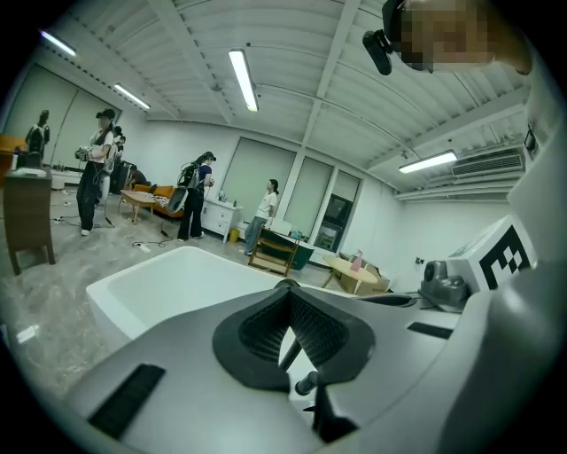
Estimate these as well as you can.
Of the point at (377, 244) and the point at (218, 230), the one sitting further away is the point at (377, 244).
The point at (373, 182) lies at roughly 10.1 feet from the camera.
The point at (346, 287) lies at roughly 7.6 feet from the camera.
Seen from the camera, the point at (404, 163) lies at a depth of 6.8 feet.
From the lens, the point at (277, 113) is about 7.1 feet away.
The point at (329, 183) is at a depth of 10.1 feet.
